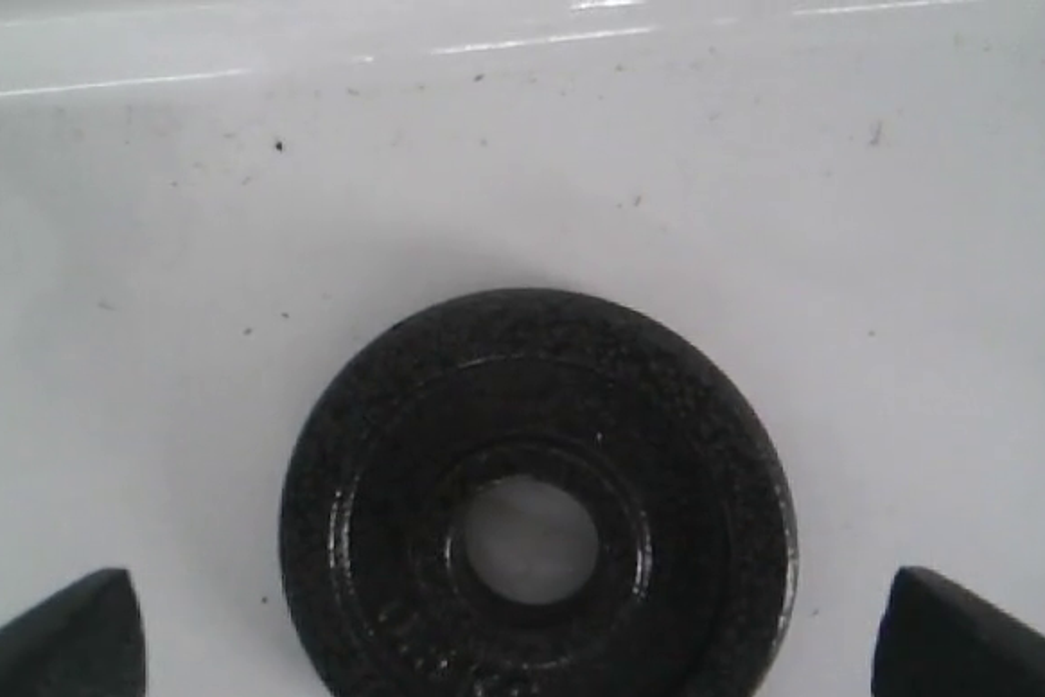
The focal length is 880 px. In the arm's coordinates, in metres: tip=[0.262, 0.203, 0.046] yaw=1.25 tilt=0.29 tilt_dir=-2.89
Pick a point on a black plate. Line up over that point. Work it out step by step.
Black plate: pixel (537, 541)
Where the gripper would land: (552, 530)
Gap right in the image ~ -0.003 m
Gap up in the image ~ -0.002 m
Image right, in the arm's axes = (cos(yaw), sin(yaw)) = (cos(1.25), sin(1.25)) = (0.315, 0.949)
Image up, in the arm's axes = (-sin(yaw), cos(yaw)) = (-0.949, 0.315)
Move = gap right * image right + gap up * image up = -0.003 * (0.315, 0.949) + (-0.002) * (-0.949, 0.315) = (0.001, -0.003) m
Target = tip + move = (0.262, 0.203) + (0.001, -0.003) = (0.263, 0.200) m
Distance to move = sqrt(0.001**2 + (-0.003)**2) = 0.003 m
Lined up before the move (within 0.02 m)? 0.003 < 0.02, so yes
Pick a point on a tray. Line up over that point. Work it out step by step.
Tray: pixel (844, 180)
Where the gripper would land: (552, 530)
Gap right in the image ~ 0.050 m
Gap up in the image ~ 0.066 m
Image right, in the arm's axes = (cos(yaw), sin(yaw)) = (cos(1.25), sin(1.25)) = (0.315, 0.949)
Image up, in the arm's axes = (-sin(yaw), cos(yaw)) = (-0.949, 0.315)
Move = gap right * image right + gap up * image up = 0.050 * (0.315, 0.949) + 0.066 * (-0.949, 0.315) = (-0.047, 0.068) m
Target = tip + move = (0.262, 0.203) + (-0.047, 0.068) = (0.215, 0.271) m
Distance to move = sqrt((-0.047)**2 + 0.068**2) = 0.083 m
Lined up before the move (within 0.02 m)? 0.083 >= 0.02, so no
